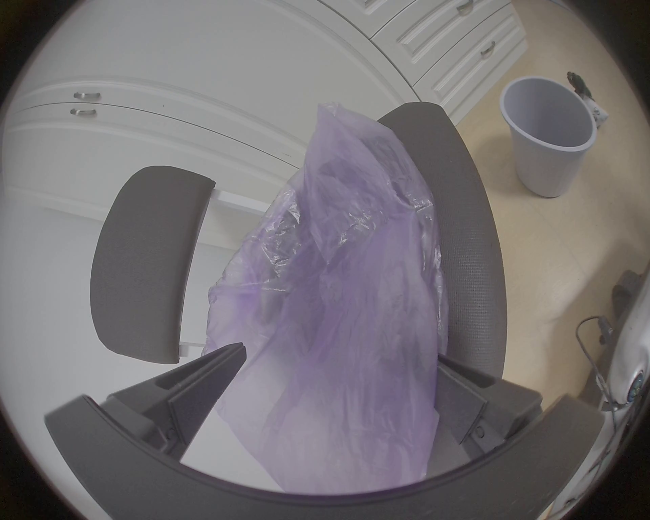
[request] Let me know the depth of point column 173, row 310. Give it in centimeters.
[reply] 24.4 centimeters
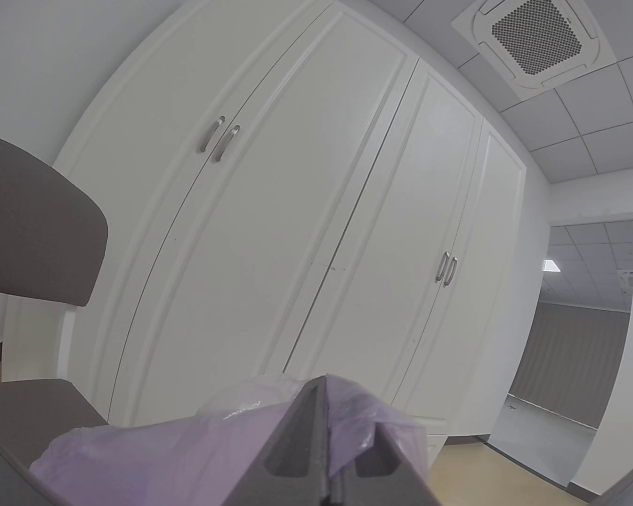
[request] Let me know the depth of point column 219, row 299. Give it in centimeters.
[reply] 55.9 centimeters
